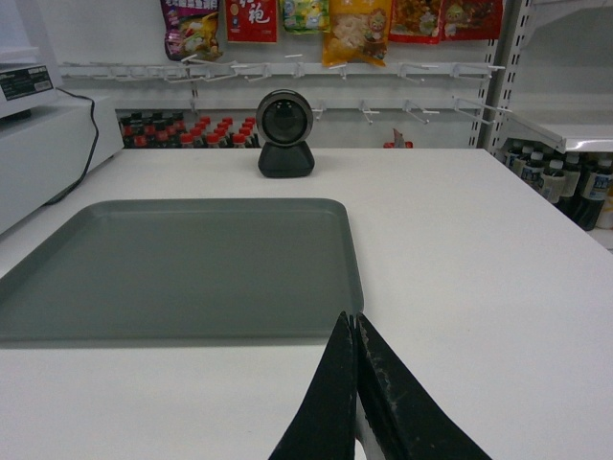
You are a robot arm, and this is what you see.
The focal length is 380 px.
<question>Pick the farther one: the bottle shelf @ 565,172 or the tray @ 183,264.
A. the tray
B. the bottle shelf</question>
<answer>B</answer>
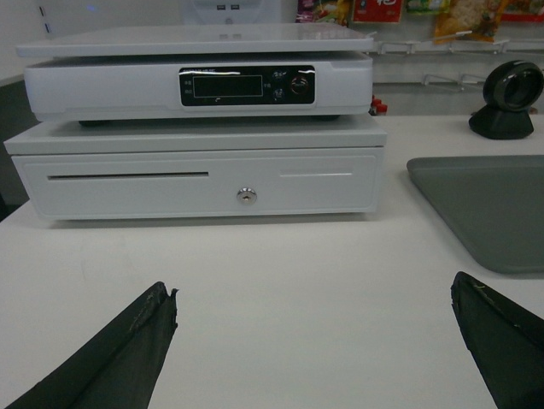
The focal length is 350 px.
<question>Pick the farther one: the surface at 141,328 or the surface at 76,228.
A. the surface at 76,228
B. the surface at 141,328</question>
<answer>A</answer>
